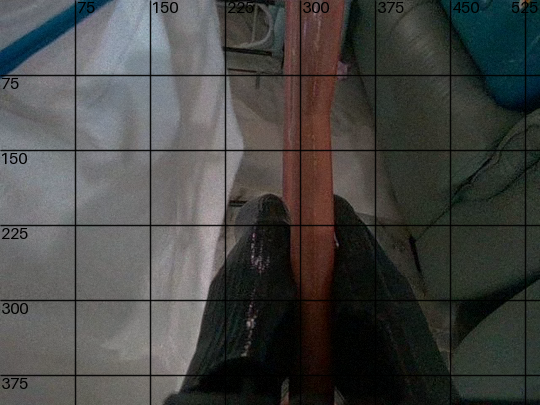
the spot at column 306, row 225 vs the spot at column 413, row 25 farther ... the spot at column 413, row 25
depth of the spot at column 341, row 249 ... 67 millimetres
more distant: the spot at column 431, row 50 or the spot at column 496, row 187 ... the spot at column 431, row 50
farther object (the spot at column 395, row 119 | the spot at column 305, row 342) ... the spot at column 395, row 119
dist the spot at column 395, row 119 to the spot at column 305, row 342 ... 946 millimetres
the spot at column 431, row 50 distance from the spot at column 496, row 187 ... 400 millimetres
